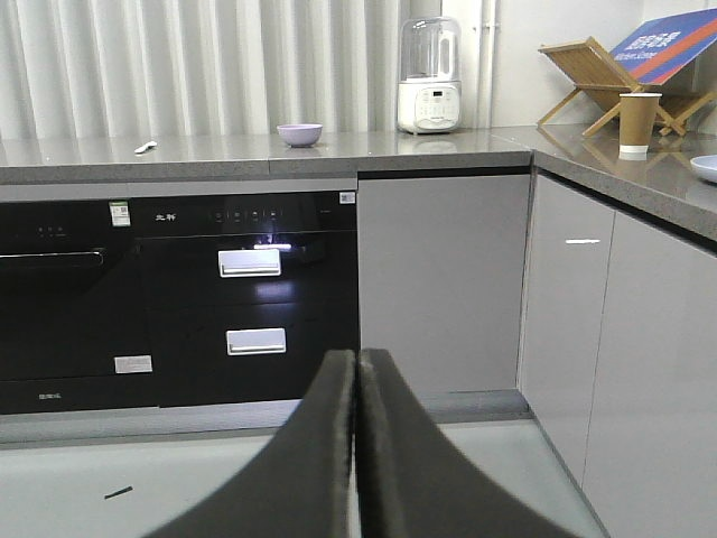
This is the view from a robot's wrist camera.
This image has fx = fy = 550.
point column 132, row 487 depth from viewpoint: 1.50 m.
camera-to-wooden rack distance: 1.66 m.
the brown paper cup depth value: 1.31 m.
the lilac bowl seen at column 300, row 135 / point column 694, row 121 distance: 1.20 m.
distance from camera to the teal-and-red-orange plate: No teal-and-red-orange plate visible.
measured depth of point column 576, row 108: 2.07 m.
